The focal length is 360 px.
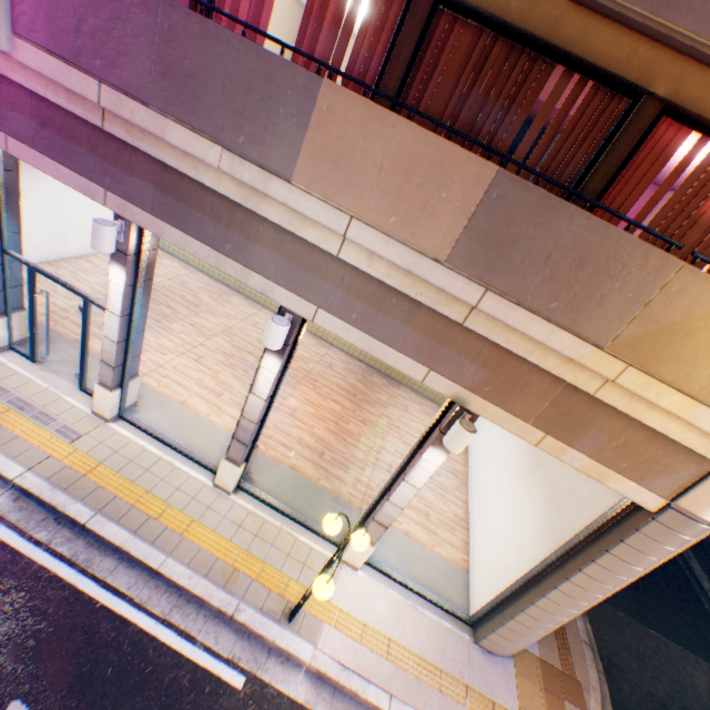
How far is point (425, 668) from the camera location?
6016 millimetres

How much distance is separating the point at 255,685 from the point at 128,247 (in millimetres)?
6726

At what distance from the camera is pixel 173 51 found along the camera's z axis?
12.9ft

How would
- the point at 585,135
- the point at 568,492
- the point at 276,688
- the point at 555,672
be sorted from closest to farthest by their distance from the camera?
the point at 585,135 < the point at 276,688 < the point at 568,492 < the point at 555,672

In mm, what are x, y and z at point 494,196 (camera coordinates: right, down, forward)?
(1431, -1625, 3648)

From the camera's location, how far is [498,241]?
3797 mm

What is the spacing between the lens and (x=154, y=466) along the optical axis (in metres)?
6.87

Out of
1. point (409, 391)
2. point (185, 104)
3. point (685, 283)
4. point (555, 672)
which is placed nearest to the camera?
point (685, 283)

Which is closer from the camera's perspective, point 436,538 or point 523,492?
point 523,492

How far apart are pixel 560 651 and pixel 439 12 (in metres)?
11.3

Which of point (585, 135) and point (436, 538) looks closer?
point (585, 135)

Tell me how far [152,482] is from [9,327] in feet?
14.9

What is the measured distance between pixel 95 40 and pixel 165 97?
1.01 metres

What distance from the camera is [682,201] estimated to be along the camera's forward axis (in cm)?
452

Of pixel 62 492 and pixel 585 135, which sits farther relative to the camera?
pixel 62 492

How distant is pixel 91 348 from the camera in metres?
8.56

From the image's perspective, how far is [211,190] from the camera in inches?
184

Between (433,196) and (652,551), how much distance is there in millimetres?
5640

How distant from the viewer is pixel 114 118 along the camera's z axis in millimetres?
4523

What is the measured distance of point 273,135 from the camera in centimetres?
400

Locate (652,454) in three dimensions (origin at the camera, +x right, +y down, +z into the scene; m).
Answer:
(3.73, 1.24, 4.45)

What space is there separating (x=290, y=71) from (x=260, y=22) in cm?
233

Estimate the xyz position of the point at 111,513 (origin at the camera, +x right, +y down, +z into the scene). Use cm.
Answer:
(-406, 264, 592)
